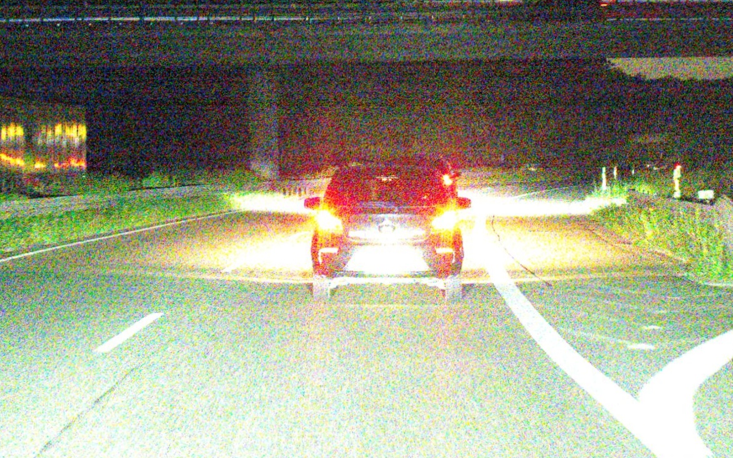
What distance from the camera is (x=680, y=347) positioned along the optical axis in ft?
57.4

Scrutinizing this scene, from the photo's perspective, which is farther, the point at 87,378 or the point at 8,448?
the point at 87,378

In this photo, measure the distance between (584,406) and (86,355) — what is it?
4436 millimetres

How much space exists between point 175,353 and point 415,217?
575 centimetres

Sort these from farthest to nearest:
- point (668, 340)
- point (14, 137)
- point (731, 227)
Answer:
point (14, 137) > point (731, 227) > point (668, 340)

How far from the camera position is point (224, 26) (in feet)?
255

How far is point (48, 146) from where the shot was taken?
241ft

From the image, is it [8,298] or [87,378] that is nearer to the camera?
[87,378]

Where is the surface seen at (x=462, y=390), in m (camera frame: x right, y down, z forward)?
(0.63, 1.05, 14.08)

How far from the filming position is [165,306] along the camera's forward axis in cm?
2157

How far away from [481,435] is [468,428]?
0.20m

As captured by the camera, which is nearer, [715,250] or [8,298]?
[8,298]

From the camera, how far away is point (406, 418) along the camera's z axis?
41.1 ft

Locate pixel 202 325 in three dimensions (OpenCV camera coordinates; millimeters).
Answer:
(-1462, 861, 19156)

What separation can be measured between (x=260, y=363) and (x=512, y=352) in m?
2.22

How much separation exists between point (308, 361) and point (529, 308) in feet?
19.0

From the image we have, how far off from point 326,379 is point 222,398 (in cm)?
140

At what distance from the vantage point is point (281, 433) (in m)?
11.7

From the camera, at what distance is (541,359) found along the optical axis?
1625 cm

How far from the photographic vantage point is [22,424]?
39.5ft

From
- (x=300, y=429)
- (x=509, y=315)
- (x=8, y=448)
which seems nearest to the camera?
(x=8, y=448)

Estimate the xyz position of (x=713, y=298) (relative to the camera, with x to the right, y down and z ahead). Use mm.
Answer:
(3811, 752, 23580)

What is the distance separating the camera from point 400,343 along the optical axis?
17623 mm
